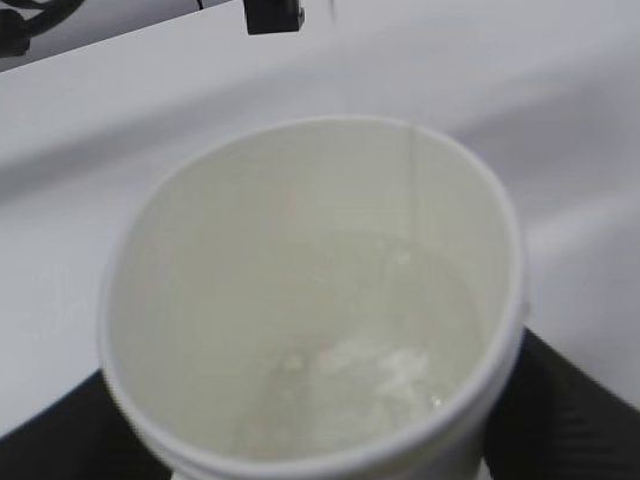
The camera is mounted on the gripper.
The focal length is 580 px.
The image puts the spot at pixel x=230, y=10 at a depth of 67.8cm.
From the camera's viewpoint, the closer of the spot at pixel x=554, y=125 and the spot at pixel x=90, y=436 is the spot at pixel x=90, y=436.
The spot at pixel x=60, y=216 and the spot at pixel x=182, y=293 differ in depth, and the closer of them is the spot at pixel x=182, y=293.
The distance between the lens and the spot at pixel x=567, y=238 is 25.7cm.
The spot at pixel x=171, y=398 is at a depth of 10.7cm.
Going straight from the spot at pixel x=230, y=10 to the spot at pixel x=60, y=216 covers 39.8cm.
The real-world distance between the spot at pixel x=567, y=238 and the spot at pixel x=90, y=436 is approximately 22.9cm.
